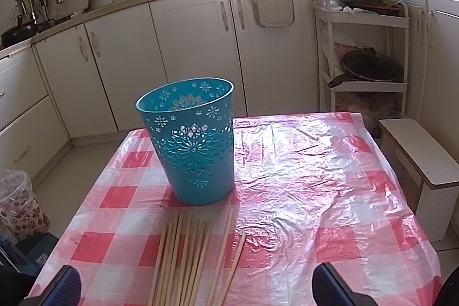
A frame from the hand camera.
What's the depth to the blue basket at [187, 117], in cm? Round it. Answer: 33 centimetres
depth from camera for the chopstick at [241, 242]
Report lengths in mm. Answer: 348 millimetres
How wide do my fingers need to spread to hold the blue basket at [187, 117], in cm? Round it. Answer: 11 centimetres
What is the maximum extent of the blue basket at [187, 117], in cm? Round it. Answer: 19 centimetres
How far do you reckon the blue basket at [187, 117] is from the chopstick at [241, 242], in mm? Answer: 167 millimetres
